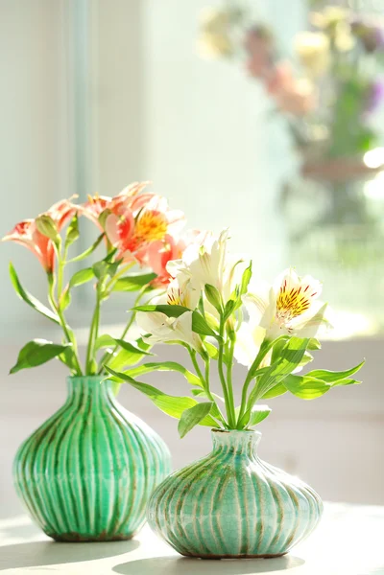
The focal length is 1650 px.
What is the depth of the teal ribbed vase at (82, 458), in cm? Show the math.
Edges: (131, 413), (45, 533)
Physical span ≈ 11.3 cm
Span in the image = sqrt((131 - 45)^2 + (533 - 413)^2) = 148 px
Depth = focal length * physical span / span in the image = 1650 * 11.3 / 148 = 126.0 cm
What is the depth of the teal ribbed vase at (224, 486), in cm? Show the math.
Edges: (148, 505), (322, 505)
Physical span ≈ 12.0 cm
Span in the image = 322 - 148 = 174 px
Depth = focal length * physical span / span in the image = 1650 * 12.0 / 174 = 113.8 cm
